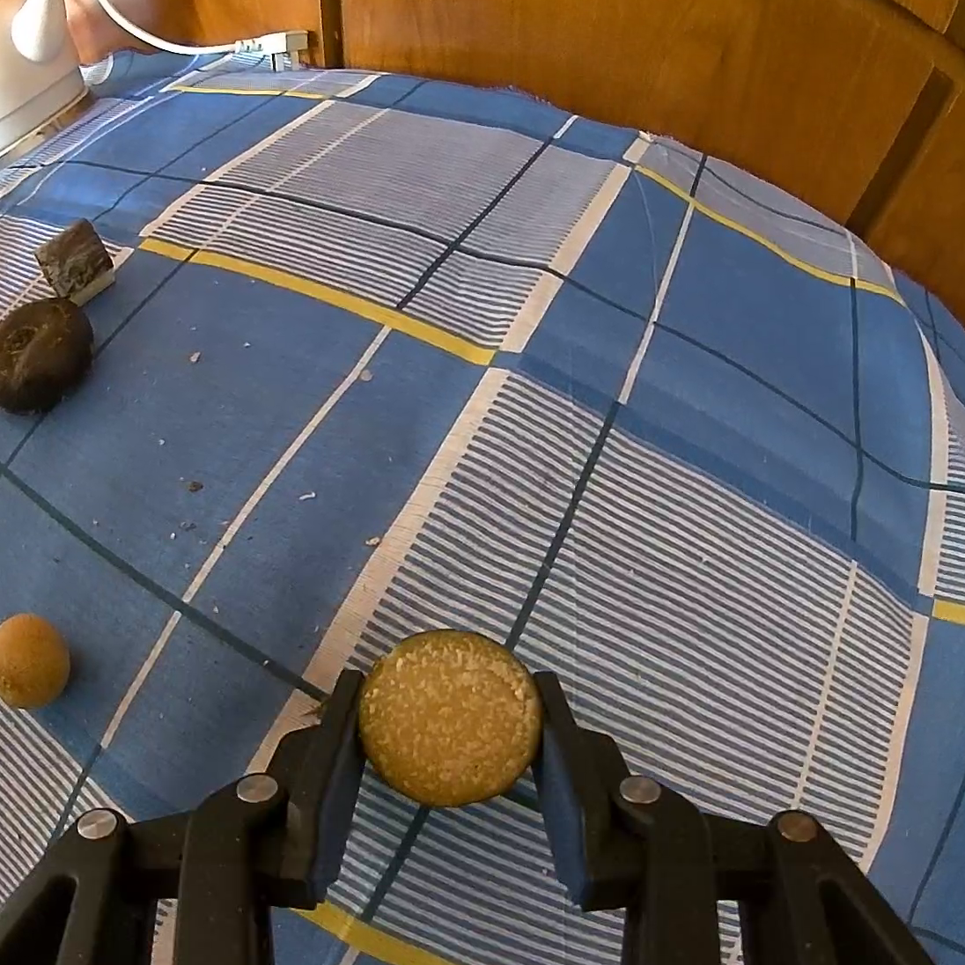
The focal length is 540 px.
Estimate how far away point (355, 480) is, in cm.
14.4
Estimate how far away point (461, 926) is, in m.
0.102
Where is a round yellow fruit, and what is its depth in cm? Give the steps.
Location: (450, 711)
Endpoints: (359, 718), (541, 718)
Size in pixels = 541 - 359 = 182 px
Real size: about 3.5 cm
Depth = focal length * real size / size in pixels = 540 * 3.5 / 182 = 10.4 cm
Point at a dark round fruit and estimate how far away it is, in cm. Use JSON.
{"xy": [40, 346], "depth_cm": 13.3}
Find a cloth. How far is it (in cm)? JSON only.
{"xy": [519, 370], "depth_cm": 16.0}
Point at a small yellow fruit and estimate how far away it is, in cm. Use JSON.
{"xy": [29, 659], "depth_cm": 10.1}
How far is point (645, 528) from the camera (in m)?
0.143
